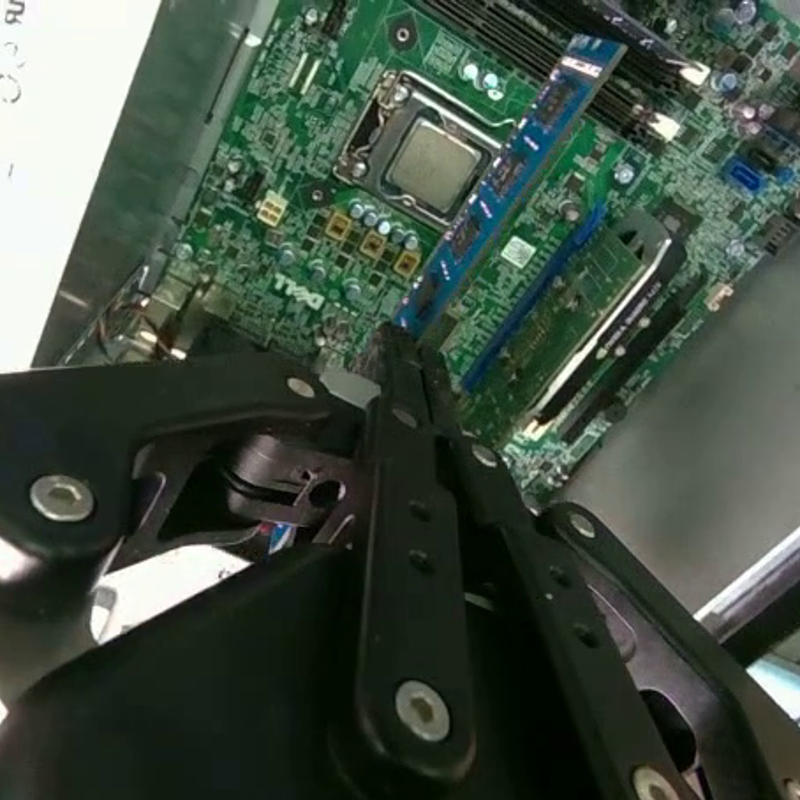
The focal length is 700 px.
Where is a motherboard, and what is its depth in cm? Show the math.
Location: (577, 251)
Endpoints: (238, 95), (740, 282)
Size in pixels = √((740 − 238)² + (282 − 95)²) = 536 px
True size ≈ 24.8 cm
Depth = focal length × true size / size in pixels = 700 × 24.8 / 536 = 32.4 cm
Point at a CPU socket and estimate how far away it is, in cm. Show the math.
Location: (416, 150)
Endpoints: (391, 204), (449, 95)
Size in pixels = √((449 − 391)² + (204 − 95)²) = 123 px
True size ≈ 5.1 cm
Depth = focal length × true size / size in pixels = 700 × 5.1 / 123 = 29.0 cm
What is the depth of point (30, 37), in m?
0.164
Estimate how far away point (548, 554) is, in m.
0.102
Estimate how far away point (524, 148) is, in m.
0.177
